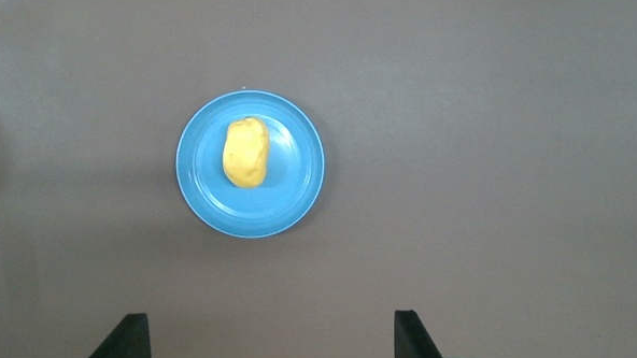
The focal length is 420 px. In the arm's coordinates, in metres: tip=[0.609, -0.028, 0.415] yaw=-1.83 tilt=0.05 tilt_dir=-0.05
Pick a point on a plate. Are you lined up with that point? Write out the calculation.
Plate: pixel (299, 177)
Spot straight below the gripper: (291, 190)
Offset right in the image ≈ 0.011 m
Offset up in the image ≈ 0.017 m
Image right, in the arm's axes = (cos(yaw), sin(yaw)) = (cos(-1.83), sin(-1.83)) = (-0.256, -0.967)
Image up, in the arm's axes = (-sin(yaw), cos(yaw)) = (0.967, -0.256)
Move = offset right * image right + offset up * image up = 0.011 * (-0.256, -0.967) + 0.017 * (0.967, -0.256) = (0.014, -0.015) m
New position = tip + move = (0.609, -0.028) + (0.014, -0.015) = (0.623, -0.043) m
Distance to move = sqrt(0.014^2 + (-0.015)^2) = 0.021 m
Lined up (within 0.02 m)? 0.021 >= 0.02, so no
